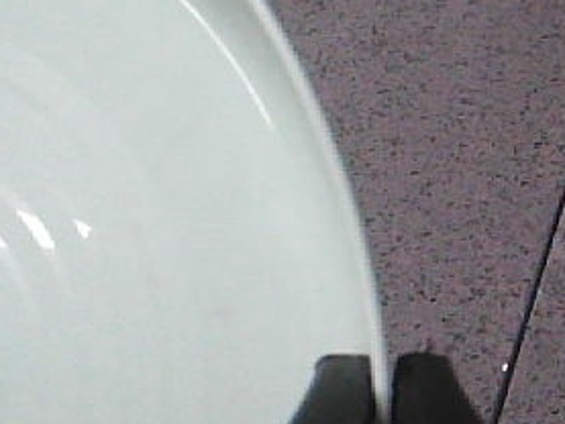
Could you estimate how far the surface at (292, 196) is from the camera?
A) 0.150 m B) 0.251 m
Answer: A
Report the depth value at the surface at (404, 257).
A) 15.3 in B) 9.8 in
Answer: A
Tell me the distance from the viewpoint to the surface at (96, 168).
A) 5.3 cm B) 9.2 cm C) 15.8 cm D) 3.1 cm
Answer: C
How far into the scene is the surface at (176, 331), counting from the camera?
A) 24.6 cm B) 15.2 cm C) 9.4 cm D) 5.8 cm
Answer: B
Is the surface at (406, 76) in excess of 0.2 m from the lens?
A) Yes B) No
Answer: A
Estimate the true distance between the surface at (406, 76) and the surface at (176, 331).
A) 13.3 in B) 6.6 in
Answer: A
